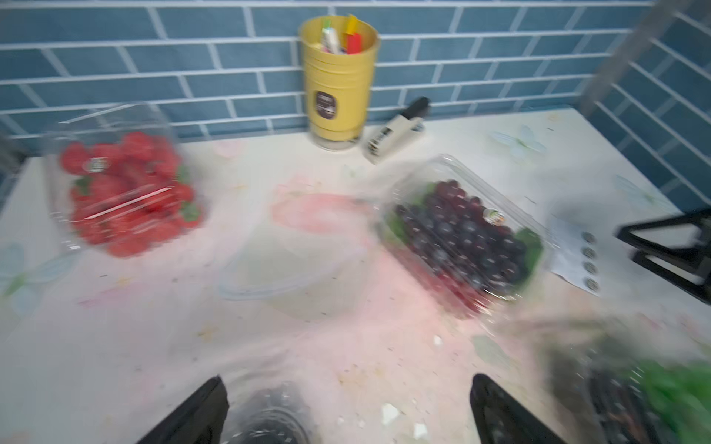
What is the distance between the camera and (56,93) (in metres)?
0.341

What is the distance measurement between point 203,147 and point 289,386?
0.389 metres

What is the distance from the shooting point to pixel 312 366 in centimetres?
28.8

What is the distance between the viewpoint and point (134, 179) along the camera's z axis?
1.043ft

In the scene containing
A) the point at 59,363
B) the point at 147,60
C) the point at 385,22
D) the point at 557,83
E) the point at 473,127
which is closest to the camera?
the point at 59,363

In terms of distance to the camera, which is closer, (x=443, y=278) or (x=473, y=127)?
(x=443, y=278)

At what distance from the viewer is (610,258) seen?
0.401 metres

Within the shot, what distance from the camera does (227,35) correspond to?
35.9 centimetres

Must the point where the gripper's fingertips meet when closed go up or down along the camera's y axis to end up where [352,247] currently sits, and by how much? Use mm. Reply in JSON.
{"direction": "up", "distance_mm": 36}

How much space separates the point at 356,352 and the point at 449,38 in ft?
1.692

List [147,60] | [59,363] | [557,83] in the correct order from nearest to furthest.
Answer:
[59,363] → [147,60] → [557,83]

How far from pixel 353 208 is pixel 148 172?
0.284 metres

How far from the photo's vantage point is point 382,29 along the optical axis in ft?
1.349

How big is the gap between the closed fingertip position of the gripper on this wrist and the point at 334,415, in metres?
0.215

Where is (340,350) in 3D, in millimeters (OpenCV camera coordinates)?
(-8, 127, 299)

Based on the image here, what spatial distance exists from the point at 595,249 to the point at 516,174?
0.172 meters

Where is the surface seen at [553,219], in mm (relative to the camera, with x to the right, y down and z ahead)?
(357, -29, 431)

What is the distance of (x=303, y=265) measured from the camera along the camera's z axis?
0.346m

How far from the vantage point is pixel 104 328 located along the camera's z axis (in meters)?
0.284

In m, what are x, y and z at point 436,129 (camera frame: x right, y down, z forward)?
(0.189, -0.215, 0.526)

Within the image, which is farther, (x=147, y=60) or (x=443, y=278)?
(x=147, y=60)

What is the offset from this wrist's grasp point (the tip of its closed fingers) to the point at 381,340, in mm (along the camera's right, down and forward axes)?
(42, 69, 214)

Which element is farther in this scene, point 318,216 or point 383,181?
point 383,181

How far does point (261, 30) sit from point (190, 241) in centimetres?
30.7

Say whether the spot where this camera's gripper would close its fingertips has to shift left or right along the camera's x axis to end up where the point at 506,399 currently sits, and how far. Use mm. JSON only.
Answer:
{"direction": "right", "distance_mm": 49}

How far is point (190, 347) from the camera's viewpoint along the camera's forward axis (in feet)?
0.932

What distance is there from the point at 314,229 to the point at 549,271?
36.4 centimetres
